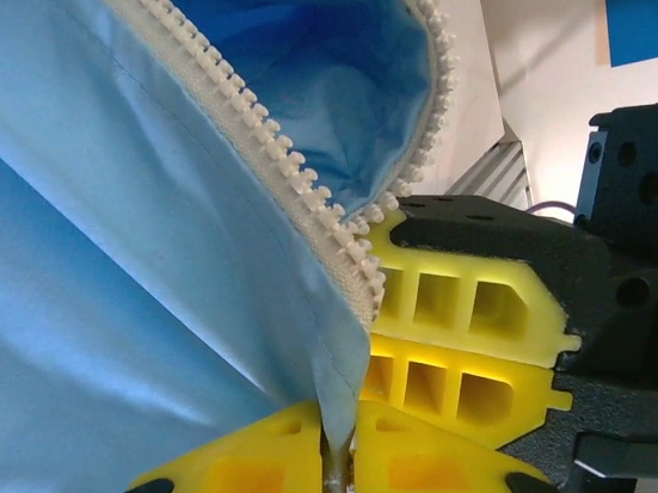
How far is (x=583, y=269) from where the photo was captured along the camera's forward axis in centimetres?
8.1

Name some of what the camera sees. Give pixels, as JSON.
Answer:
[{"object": "zipper teeth", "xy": [248, 103]}]

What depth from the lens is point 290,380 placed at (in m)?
0.096

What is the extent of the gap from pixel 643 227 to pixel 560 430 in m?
0.045

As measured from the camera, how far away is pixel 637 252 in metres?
0.097

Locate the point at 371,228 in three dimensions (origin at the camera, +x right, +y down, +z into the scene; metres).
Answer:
(0.008, -0.003, 0.091)

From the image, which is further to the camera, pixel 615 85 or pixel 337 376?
pixel 615 85

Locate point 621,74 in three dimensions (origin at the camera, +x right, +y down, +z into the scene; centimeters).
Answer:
(36.6, -21.5, 58.3)

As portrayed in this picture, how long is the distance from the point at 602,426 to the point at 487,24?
0.671m

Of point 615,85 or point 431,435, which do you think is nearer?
point 431,435

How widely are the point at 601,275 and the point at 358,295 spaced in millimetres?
43

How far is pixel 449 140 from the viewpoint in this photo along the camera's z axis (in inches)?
20.36

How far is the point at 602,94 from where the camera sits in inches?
23.81

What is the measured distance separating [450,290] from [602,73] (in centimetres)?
64.3

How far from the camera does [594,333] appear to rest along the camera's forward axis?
0.083 meters

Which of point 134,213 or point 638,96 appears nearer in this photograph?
point 134,213

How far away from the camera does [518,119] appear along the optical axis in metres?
0.681

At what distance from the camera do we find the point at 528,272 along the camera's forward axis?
83mm
